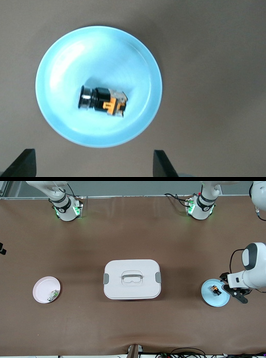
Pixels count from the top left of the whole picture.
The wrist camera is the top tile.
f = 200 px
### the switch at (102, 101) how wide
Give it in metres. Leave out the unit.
0.03

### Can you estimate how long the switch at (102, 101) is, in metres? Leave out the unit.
0.07

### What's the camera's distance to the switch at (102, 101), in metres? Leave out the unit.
0.27

